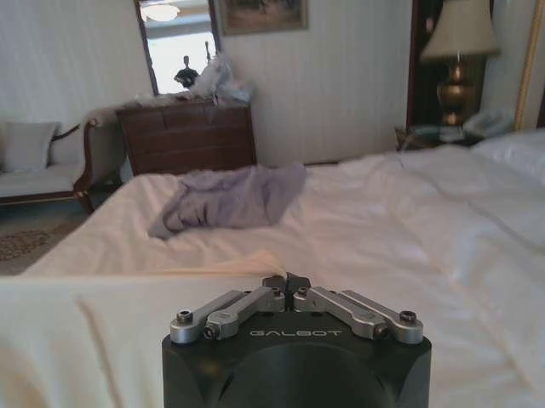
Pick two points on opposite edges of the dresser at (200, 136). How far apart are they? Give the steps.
Actual span ≈ 112.8 cm
Edge pixels: (125, 142), (252, 132)
Apparent span = √((252 − 125)² + (142 − 132)²) = 127 px
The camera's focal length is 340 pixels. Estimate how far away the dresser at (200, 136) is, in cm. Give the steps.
Distance from the camera = focal length × actual span ÷ apparent span = 340 × 112.8 ÷ 127 = 302.0 cm
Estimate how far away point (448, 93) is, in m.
2.07
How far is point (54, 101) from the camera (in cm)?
324.2
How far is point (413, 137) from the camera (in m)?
2.02
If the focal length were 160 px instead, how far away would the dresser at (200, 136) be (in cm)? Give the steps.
Distance from the camera = focal length × actual span ÷ apparent span = 160 × 112.8 ÷ 127 = 142.1 cm
